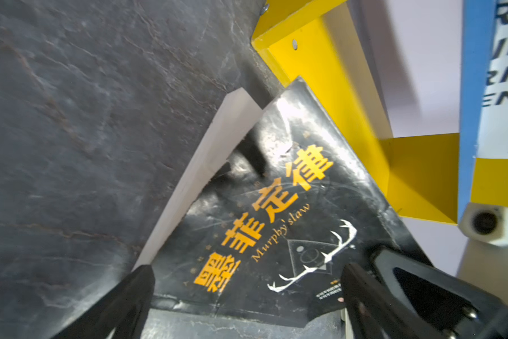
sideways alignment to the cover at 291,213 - Right 4cm
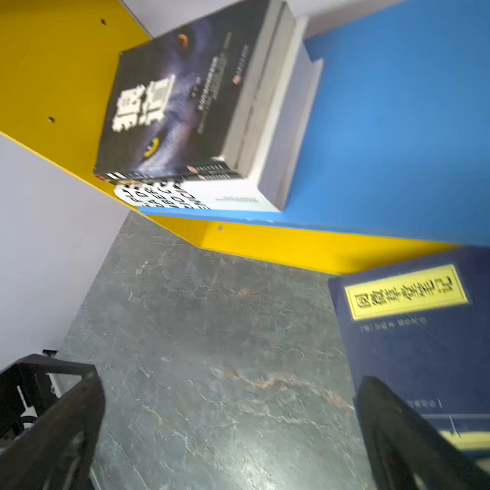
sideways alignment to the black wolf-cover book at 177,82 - Left 5cm
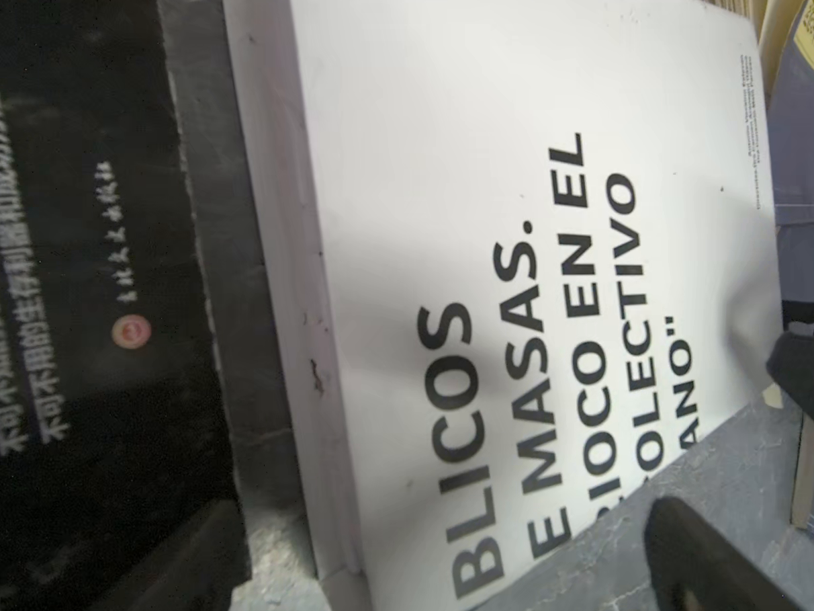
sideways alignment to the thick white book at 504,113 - Right 2cm
